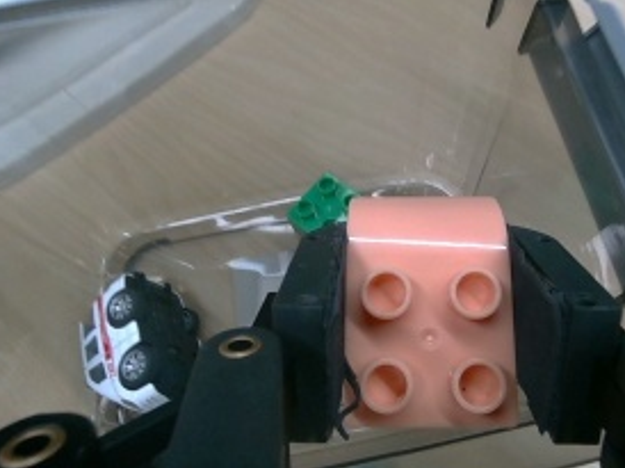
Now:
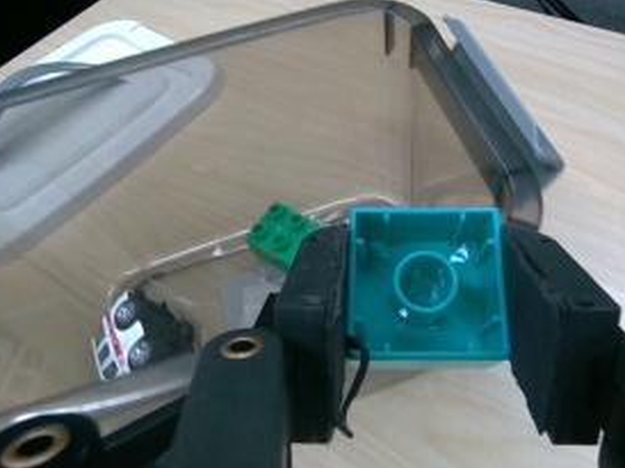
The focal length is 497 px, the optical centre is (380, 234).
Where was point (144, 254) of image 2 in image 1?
[149, 213]
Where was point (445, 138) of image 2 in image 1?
[555, 166]
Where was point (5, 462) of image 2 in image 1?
on the gripper
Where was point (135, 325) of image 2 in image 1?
[130, 323]
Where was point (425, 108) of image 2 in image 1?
[529, 113]
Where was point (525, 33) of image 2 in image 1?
out of view
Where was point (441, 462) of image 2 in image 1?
out of view
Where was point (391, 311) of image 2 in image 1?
moved
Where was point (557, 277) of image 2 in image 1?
on the gripper
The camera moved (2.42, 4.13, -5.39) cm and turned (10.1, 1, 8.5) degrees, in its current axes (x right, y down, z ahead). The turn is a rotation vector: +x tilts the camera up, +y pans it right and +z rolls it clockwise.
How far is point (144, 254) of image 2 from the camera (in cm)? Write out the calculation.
Match in image 1: (149, 213)
Lens distortion: small
With the camera's turn undone = (149, 213) rotated by (-10.1, -1, -8.5) degrees = (141, 337)
Parallax in y = 337 - 254 = 83 px
Pixels from centre = 337 - 234 = 103 px
Depth = (focal length × move down - pixels from centre × move ahead) / parallax = (497 × 4.13 - 103 × (-5.39)) / 83 = (2052.61 - (-555.17)) / 83 = 2607.78 / 83 = 31.4 cm
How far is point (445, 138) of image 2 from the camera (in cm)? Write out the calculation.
Match in image 1: (555, 166)
Lens distortion: small
With the camera's turn undone = (555, 166) rotated by (-10.1, -1, -8.5) degrees = (538, 230)
Parallax in x = 538 - 445 = 93 px
Pixels from centre = 538 - 380 = 158 px
Depth = (focal length × move right - pixels from centre × move ahead) / parallax = (497 × 2.42 - 158 × (-5.39)) / 93 = (1202.74 - (-851.62)) / 93 = 2054.36 / 93 = 22.1 cm
